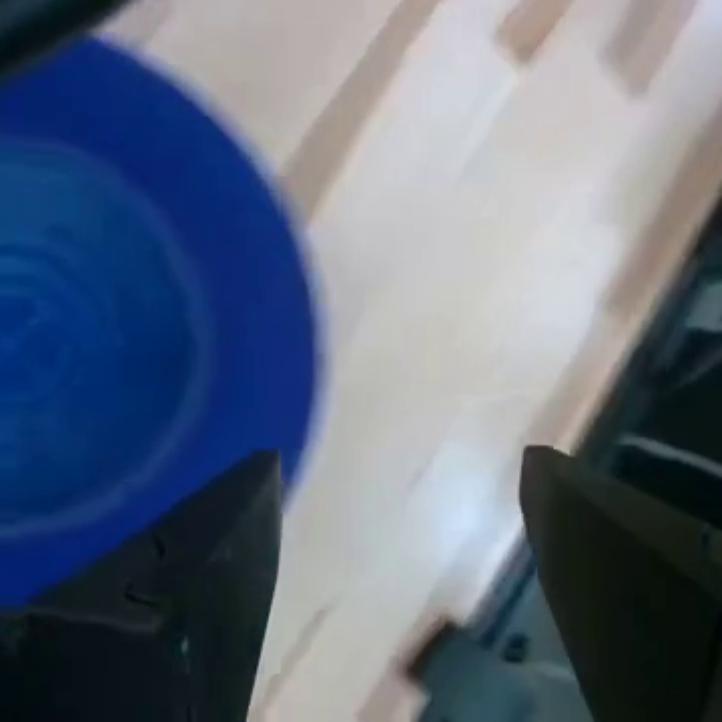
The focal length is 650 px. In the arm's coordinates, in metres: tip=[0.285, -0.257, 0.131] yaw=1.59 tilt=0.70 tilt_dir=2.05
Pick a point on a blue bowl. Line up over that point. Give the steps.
Blue bowl: at (9, 317)
Spot straight below the gripper: (204, 425)
Gap right in the image ≈ -0.046 m
Gap up in the image ≈ 0.029 m
Image right, in the arm's axes = (cos(yaw), sin(yaw)) = (cos(1.59), sin(1.59)) = (-0.019, 1.000)
Image up, in the arm's axes = (-sin(yaw), cos(yaw)) = (-1.000, -0.019)
Move = gap right × image right + gap up × image up = -0.046 × (-0.019, 1.000) + 0.029 × (-1.000, -0.019) = (-0.028, -0.047) m
New position = tip + move = (0.285, -0.257) + (-0.028, -0.047) = (0.257, -0.304) m
Length of the move = √((-0.028)² + (-0.047)²) = 0.055 m
Lined up before the move (within 0.02 m)? 0.055 ≥ 0.02, so no
